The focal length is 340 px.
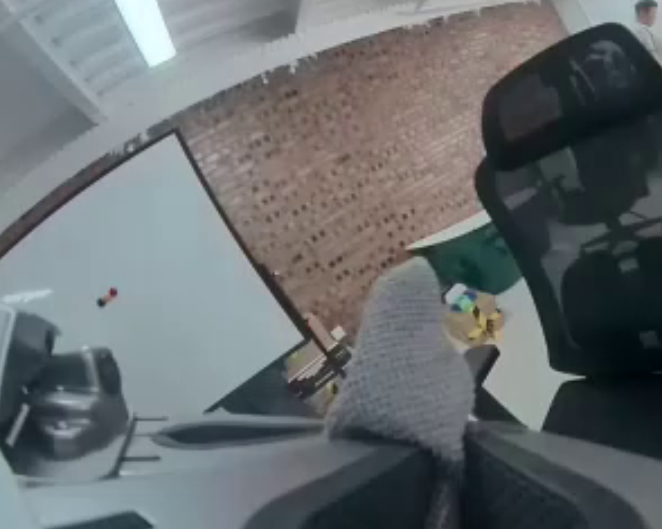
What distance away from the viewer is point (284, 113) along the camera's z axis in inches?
100.42

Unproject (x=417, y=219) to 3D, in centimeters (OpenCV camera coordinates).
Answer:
(69.8, -37.5, 273.4)

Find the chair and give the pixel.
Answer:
(633, 223)

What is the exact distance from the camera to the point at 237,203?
8.250ft

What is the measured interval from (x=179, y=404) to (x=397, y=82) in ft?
9.008

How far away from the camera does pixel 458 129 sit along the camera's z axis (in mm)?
2794

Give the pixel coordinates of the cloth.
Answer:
(404, 361)

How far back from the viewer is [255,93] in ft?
8.256

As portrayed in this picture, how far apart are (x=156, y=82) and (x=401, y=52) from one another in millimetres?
1986

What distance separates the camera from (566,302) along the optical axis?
57.0 centimetres

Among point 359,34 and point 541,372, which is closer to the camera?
point 541,372

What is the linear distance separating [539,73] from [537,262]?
1.216 ft

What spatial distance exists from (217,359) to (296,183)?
5.474ft

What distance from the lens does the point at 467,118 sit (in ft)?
9.231

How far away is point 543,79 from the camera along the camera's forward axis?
441 mm

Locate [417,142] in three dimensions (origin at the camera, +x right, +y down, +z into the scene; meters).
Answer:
(0.689, -1.038, 2.726)

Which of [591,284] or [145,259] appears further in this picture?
[145,259]

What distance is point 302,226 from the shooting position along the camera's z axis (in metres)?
2.586

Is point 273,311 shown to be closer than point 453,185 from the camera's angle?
Yes
